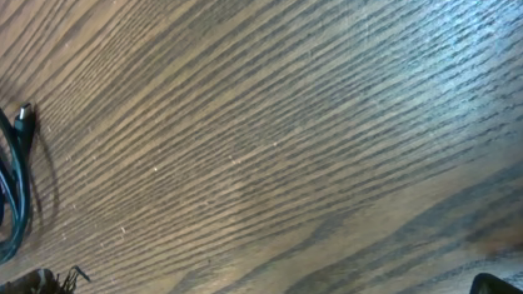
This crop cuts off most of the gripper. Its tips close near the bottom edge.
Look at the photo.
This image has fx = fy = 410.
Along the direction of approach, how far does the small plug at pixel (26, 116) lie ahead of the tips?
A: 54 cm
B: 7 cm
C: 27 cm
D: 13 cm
D
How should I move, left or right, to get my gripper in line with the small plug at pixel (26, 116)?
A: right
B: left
B
